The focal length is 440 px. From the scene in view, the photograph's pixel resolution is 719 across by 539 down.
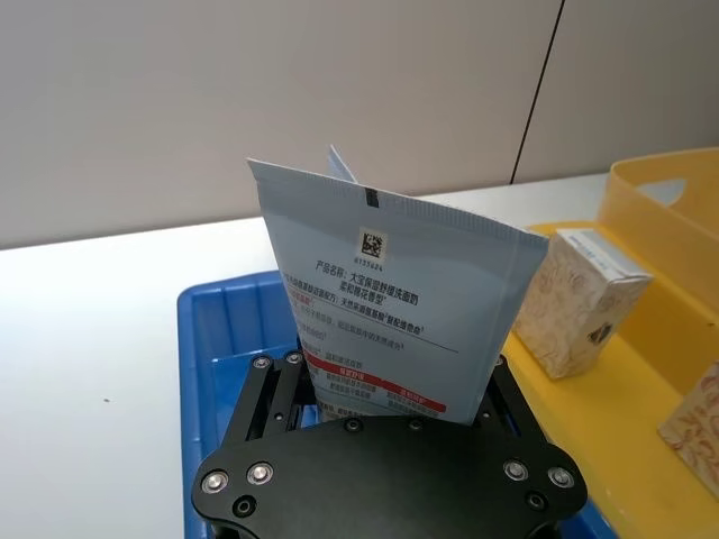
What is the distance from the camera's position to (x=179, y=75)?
380mm

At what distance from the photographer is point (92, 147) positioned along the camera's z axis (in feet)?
1.286

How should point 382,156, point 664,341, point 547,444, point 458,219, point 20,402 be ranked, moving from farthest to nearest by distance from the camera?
point 382,156 → point 664,341 → point 20,402 → point 547,444 → point 458,219

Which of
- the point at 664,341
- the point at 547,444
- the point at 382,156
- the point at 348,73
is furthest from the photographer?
the point at 382,156

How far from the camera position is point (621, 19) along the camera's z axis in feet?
1.649

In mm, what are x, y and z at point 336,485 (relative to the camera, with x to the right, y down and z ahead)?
(-5, 50, 102)

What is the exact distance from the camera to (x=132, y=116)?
1.271ft

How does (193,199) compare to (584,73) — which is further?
(584,73)

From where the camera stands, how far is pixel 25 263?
0.394 metres

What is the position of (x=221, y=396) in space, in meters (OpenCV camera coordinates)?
(-0.097, 0.089, 0.312)

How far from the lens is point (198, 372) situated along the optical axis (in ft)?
0.844

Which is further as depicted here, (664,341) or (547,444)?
(664,341)

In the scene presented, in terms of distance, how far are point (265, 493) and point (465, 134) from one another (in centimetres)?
49.9

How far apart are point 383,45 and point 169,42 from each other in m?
0.194

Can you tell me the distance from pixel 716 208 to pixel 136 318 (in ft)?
1.870

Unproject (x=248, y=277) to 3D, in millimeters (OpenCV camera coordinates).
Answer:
(-77, 5, 311)

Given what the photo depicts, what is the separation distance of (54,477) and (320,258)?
0.254 m

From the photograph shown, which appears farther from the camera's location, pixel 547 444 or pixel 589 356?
pixel 589 356

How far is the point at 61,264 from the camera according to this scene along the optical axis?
1.313 feet

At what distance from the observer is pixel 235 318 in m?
0.319

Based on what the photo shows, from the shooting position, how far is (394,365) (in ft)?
0.403

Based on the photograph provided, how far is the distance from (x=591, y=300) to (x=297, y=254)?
24.7 centimetres

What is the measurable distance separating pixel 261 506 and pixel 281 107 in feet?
1.305
